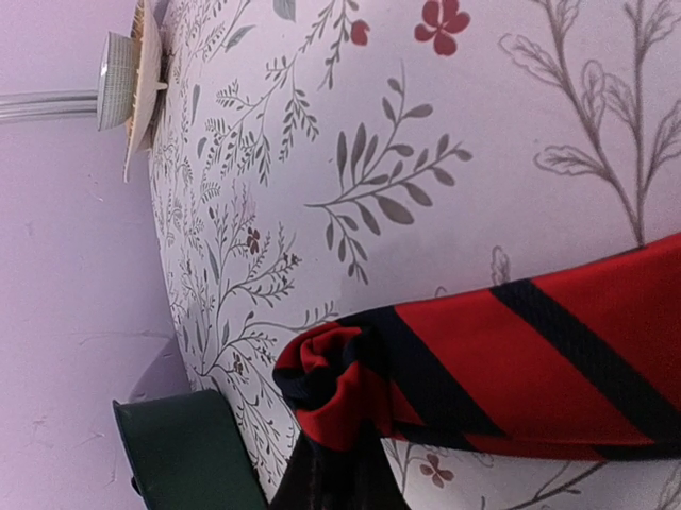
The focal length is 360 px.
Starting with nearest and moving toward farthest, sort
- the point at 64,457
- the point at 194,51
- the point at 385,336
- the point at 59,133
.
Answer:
the point at 385,336 < the point at 194,51 < the point at 64,457 < the point at 59,133

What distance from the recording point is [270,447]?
0.20m

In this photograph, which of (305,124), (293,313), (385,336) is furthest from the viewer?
(293,313)

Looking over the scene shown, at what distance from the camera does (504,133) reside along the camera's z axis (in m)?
0.07

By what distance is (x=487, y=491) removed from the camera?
0.257 feet

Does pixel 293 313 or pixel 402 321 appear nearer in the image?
pixel 402 321

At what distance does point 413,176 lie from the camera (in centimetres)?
9.0

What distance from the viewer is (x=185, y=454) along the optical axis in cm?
20.5

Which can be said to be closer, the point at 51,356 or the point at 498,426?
the point at 498,426

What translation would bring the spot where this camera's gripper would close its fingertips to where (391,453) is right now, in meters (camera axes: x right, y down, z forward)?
(0.018, 0.017, 0.016)

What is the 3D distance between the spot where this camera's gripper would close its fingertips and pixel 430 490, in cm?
3.8

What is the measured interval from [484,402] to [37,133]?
60.7cm

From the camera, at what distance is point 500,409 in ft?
0.22

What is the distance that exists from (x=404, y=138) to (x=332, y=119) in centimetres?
3.3

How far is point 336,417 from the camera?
0.243 feet

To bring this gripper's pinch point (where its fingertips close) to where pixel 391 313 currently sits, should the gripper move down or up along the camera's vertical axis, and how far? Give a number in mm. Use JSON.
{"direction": "up", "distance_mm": 35}

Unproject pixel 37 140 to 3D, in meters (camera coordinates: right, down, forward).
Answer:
(-0.438, -0.160, 0.388)

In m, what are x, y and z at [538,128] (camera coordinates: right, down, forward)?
(0.040, -0.024, 0.062)

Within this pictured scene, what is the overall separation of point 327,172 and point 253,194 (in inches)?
2.32

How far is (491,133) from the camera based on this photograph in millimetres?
71

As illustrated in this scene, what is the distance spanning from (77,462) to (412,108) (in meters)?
0.49

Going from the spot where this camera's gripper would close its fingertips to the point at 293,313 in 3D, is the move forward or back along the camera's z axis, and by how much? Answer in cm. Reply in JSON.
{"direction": "forward", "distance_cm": 5.5}

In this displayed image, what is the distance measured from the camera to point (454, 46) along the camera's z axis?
0.242ft

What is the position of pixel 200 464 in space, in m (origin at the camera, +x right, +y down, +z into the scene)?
(-0.094, 0.148, 0.208)

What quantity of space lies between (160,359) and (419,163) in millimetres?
437

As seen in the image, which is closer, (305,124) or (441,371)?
(441,371)

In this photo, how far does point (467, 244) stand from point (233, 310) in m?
0.16
